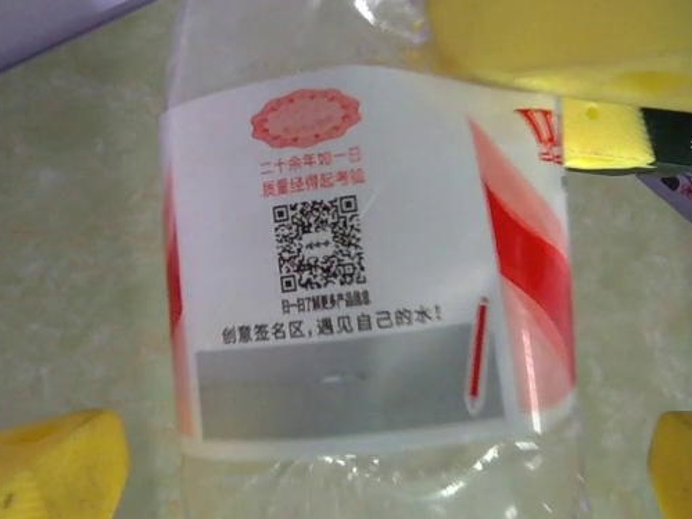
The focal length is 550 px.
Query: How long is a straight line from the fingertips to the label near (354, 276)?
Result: 1.3 inches
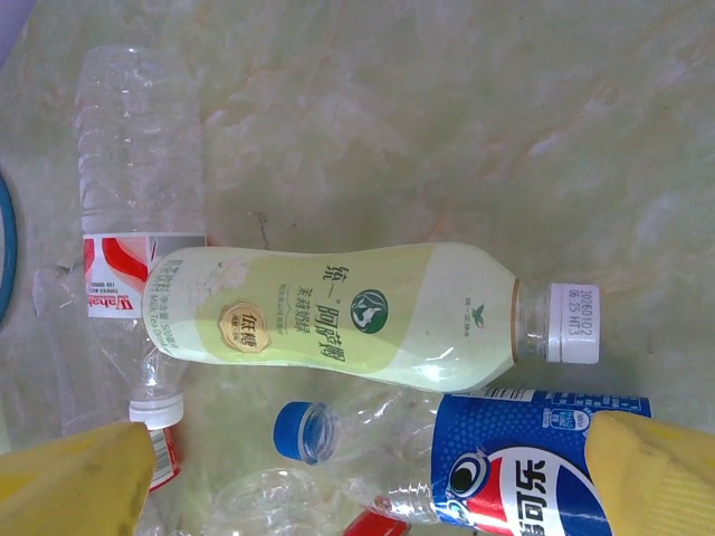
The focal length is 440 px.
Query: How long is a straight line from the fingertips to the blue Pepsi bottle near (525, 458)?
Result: 3.7 inches
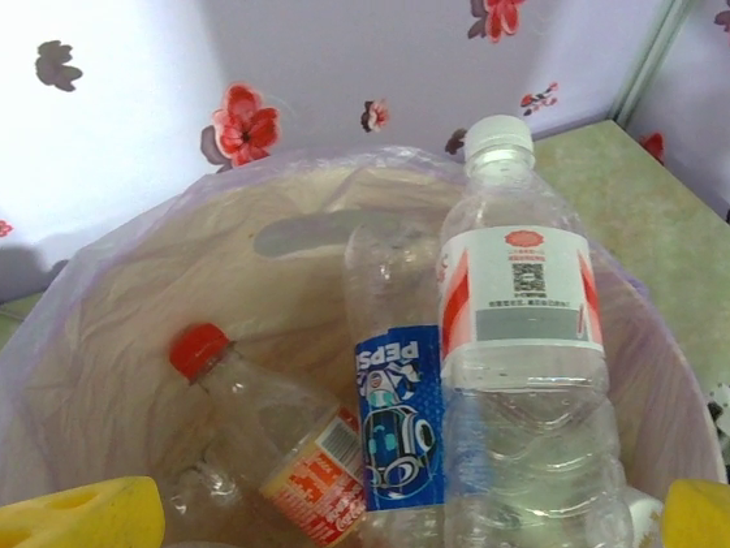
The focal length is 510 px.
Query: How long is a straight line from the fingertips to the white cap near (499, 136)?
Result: 7.1 inches
